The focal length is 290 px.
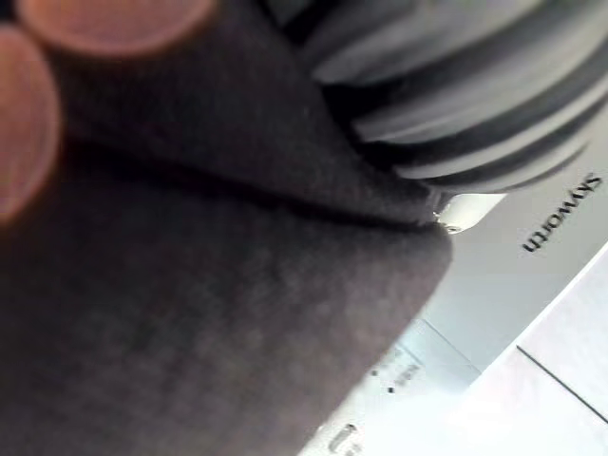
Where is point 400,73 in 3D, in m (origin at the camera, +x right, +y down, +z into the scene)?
(0.017, -0.032, 0.056)

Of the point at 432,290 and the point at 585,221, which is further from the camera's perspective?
the point at 585,221

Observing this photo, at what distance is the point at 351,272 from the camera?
0.198 feet

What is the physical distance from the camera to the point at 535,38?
0.045 meters

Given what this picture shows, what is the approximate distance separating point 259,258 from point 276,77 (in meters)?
0.034

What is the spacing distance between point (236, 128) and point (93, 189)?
24 millimetres

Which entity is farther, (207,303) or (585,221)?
(585,221)

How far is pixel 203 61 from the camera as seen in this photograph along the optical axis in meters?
0.047

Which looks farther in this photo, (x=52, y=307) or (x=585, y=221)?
(x=585, y=221)

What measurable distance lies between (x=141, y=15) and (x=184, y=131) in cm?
1.8

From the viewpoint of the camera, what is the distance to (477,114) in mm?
57

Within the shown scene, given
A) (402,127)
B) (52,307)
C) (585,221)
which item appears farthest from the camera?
(585,221)

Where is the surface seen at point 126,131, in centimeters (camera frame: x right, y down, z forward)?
(-2.8, -1.6, 4.4)

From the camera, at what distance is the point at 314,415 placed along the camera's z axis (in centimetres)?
5.9

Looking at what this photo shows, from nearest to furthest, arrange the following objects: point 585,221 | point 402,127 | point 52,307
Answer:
1. point 52,307
2. point 402,127
3. point 585,221

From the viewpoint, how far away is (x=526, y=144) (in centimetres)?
6.0

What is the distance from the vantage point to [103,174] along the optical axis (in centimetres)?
4.3

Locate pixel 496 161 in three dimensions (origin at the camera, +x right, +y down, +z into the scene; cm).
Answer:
(4.1, -1.6, 6.4)

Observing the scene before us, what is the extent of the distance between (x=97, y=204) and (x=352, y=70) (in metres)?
0.051

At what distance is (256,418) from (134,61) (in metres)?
0.064

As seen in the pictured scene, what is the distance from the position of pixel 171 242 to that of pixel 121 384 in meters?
0.028

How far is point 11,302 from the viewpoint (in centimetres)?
3.7

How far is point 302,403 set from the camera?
56 mm
